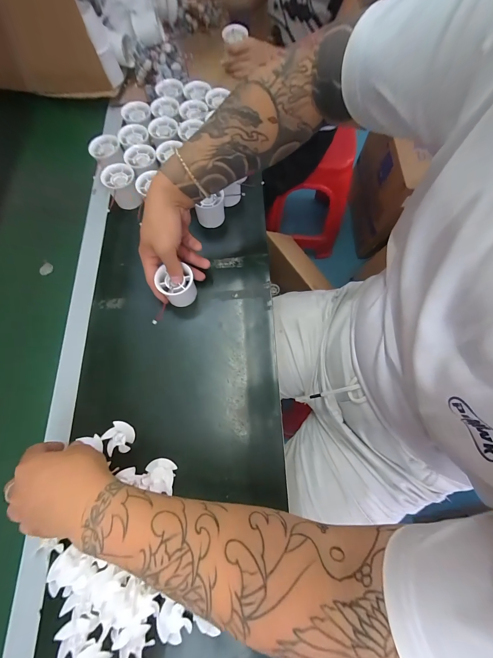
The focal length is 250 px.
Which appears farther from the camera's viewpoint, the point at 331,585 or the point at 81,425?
the point at 81,425

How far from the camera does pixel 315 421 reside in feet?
1.74

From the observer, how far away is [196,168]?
30.7 cm

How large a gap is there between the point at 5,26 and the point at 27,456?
2.763 feet

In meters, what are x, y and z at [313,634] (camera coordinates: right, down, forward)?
(0.045, 0.207, 0.168)

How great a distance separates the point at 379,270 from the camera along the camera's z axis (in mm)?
784

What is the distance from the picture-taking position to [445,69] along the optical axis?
204 mm

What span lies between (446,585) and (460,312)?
193 mm

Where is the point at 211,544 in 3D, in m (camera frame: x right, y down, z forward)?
(-0.029, 0.177, 0.203)

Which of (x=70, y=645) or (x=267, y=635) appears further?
(x=70, y=645)

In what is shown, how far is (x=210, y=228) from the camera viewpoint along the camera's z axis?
1.532 ft

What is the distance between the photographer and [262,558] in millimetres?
196

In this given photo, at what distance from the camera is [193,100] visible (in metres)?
0.50

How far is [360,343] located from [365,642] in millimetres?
313

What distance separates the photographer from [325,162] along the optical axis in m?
0.83

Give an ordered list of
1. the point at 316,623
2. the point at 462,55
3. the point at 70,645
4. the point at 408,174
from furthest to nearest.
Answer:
the point at 408,174, the point at 70,645, the point at 462,55, the point at 316,623

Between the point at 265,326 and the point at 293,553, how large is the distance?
0.27m

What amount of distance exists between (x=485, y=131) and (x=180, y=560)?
0.41m

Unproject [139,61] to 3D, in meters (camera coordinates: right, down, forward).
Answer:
(-0.237, -0.592, 0.547)

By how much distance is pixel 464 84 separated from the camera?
19.9cm

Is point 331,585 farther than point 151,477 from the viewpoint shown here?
No

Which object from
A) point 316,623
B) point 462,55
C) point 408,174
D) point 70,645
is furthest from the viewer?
point 408,174

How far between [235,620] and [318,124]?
1.616ft
